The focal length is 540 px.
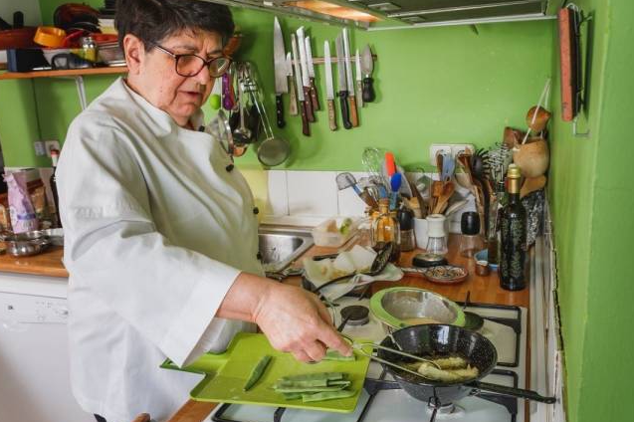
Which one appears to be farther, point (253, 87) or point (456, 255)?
point (253, 87)

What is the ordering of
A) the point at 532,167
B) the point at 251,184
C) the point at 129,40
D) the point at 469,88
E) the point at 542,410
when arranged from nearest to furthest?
the point at 542,410 < the point at 129,40 < the point at 532,167 < the point at 469,88 < the point at 251,184

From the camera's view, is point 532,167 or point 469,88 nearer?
point 532,167

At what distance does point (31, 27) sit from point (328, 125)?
137cm

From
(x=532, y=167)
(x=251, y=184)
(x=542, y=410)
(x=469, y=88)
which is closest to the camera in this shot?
(x=542, y=410)

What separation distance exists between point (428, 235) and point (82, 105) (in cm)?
173

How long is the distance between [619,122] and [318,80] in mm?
1640

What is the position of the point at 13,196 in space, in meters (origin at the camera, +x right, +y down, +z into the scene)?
(-1.21, -0.06, 2.18)

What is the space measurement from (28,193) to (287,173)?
3.49 feet

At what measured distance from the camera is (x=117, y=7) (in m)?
1.18

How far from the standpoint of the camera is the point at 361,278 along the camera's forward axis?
4.82ft

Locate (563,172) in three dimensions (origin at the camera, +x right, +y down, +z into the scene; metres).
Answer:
(0.45, -0.07, 0.96)

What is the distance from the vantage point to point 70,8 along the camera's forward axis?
7.39 ft

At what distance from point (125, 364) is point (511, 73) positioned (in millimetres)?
1485

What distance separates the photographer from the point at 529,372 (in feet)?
3.38

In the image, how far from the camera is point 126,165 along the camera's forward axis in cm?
104

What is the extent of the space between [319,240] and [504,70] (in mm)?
861

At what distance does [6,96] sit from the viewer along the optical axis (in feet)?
8.35

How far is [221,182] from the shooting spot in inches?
51.3

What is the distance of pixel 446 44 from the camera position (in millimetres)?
1864

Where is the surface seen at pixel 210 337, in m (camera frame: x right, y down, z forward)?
(-0.19, 0.23, 0.98)

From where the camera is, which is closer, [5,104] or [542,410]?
[542,410]

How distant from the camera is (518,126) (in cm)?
184
